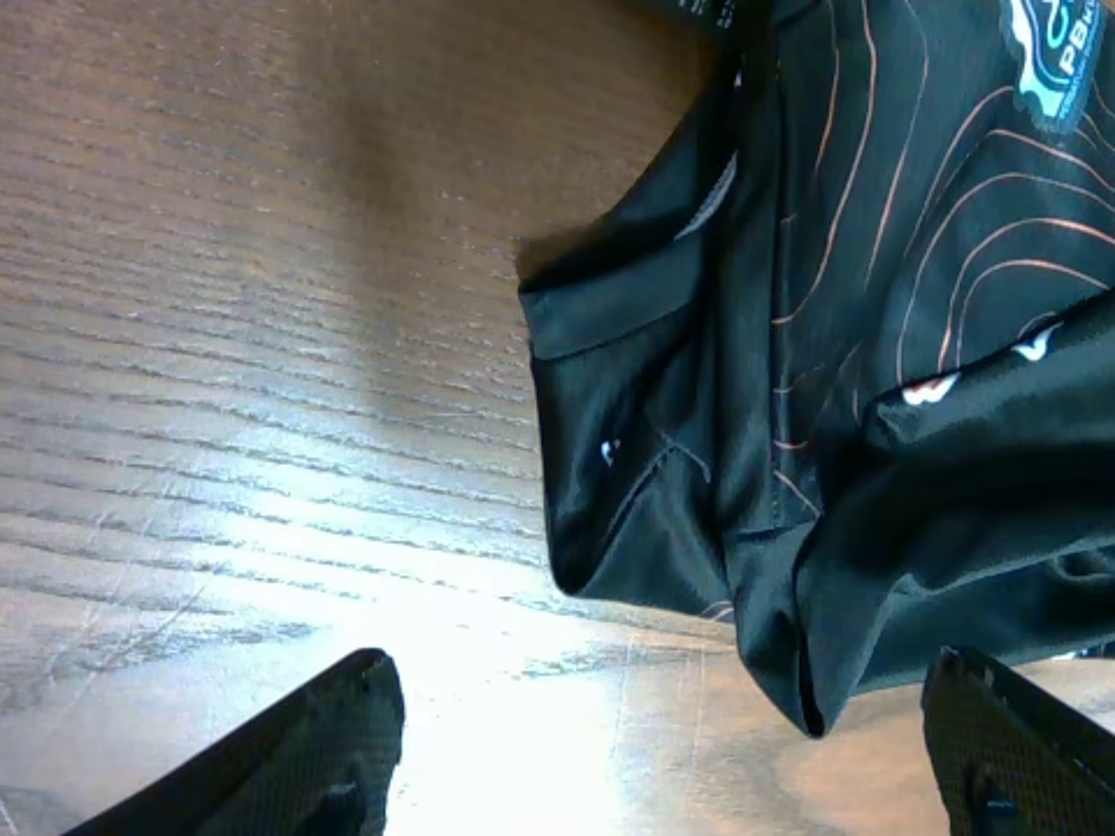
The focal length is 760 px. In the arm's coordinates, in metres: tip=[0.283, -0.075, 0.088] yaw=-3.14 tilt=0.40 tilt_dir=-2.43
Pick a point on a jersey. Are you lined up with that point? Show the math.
Jersey: pixel (962, 349)
Where the gripper would land: (541, 483)
Error right in the picture ≈ 0.115 m
Error up in the picture ≈ 0.031 m
Picture right, in the arm's axes = (cos(yaw), sin(yaw)) = (cos(-3.14), sin(-3.14)) = (-1.000, -0.002)
Picture up, in the arm's axes = (-sin(yaw), cos(yaw)) = (0.002, -1.000)
Move = error right × picture right + error up × picture up = 0.115 × (-1.000, -0.002) + 0.031 × (0.002, -1.000) = (-0.115, -0.031) m
Goal = tip + move = (0.283, -0.075) + (-0.115, -0.031) = (0.168, -0.106) m
Length of the move = √((-0.115)² + (-0.031)²) = 0.119 m
Lined up (within 0.02 m)? 0.119 ≥ 0.02, so no
